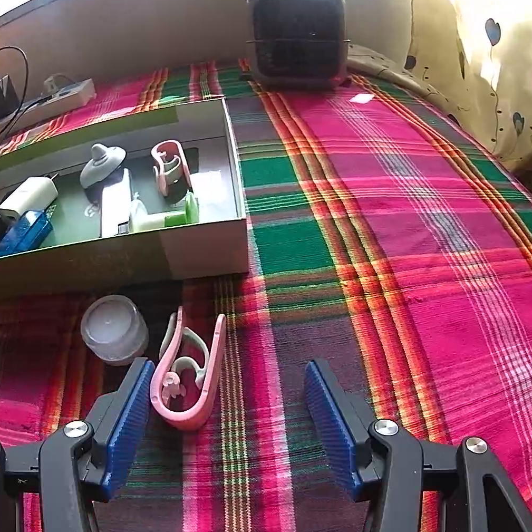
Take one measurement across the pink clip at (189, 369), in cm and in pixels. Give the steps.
Actual size ≈ 2.4 cm
Edge pixels: (158, 363), (219, 375)
Size in pixels = √((219 - 158)² + (375 - 363)²) = 62 px
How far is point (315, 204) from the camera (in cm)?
18.6
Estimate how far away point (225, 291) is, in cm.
15.3
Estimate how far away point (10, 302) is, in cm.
16.3
